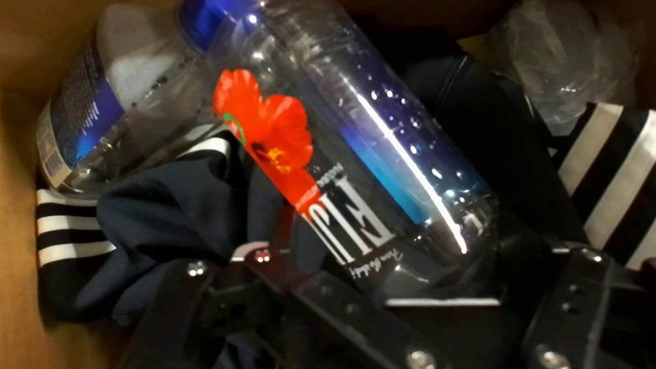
Operator: What distance is the surface at (80, 331) from the camera at? A rough figure will do.
Robot: Roughly 246 mm.
Operator: What's the distance from my viewpoint to the surface at (401, 245)? A rough figure will do.
Robot: Roughly 135 mm.
Operator: I need to know: is the surface at (307, 290) nearer the camera than the surface at (42, 152) is? (yes/no)
Robot: Yes.
Operator: what is distance between the surface at (142, 242) and the surface at (9, 281)
A rough figure will do.
Robot: Roughly 77 mm.
Operator: What distance separates the surface at (142, 242) from the camera? A rough figure will do.
Robot: Roughly 206 mm.
